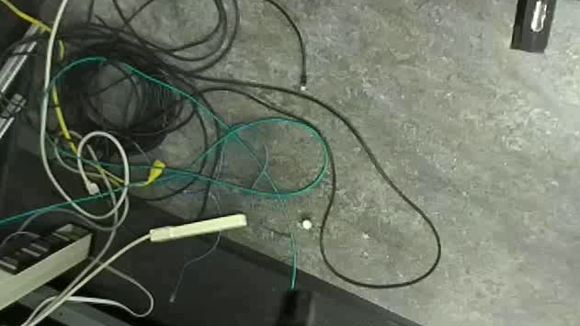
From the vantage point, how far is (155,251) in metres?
1.953

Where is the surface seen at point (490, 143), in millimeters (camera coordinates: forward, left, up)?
(1560, -473, 46)

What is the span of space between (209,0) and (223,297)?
0.795 meters

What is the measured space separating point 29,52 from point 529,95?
1.344 meters

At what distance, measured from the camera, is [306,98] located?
66.98 inches

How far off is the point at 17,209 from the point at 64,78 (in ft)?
1.524

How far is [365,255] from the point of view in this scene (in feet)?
5.694

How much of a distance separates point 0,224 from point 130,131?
0.515 metres

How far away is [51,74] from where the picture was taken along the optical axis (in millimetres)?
1962

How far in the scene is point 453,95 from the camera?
5.146ft

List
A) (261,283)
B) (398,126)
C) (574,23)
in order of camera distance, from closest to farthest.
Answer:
(574,23), (398,126), (261,283)

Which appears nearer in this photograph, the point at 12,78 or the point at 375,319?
the point at 375,319

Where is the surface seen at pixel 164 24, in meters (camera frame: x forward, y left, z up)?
(1.810, 0.315, 0.350)

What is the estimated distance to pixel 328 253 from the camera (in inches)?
69.92

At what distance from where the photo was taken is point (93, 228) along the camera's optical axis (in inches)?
79.61

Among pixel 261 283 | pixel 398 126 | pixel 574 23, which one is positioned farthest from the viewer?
pixel 261 283

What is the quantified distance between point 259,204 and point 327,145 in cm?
25.8

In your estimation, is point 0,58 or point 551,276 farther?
point 0,58

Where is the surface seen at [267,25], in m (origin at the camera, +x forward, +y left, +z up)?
(1.698, 0.049, 0.333)

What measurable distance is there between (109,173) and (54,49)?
359 millimetres

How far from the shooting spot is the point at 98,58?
1.891m

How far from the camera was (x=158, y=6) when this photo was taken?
5.915 feet
